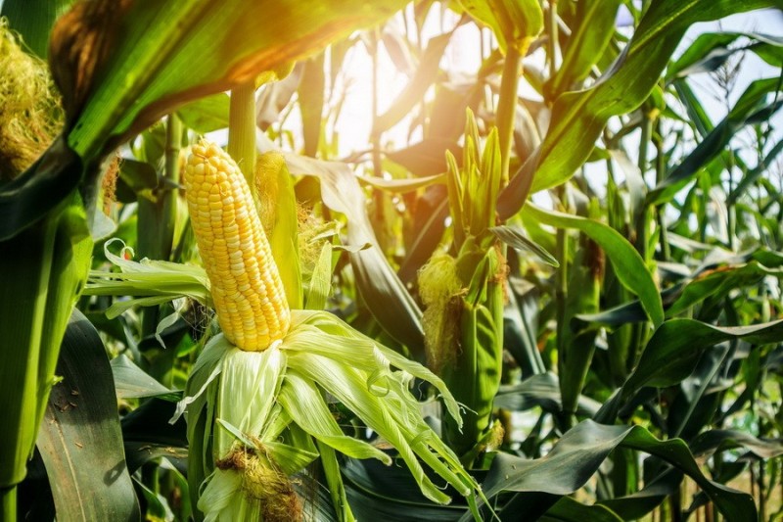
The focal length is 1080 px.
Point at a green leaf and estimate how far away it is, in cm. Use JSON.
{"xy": [85, 434], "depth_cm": 82.4}
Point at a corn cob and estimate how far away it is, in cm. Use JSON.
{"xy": [235, 250], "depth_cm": 79.6}
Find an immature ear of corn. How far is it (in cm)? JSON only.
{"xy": [469, 293], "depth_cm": 108.4}
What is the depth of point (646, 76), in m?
1.125
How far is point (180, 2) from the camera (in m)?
0.709
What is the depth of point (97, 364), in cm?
85.7
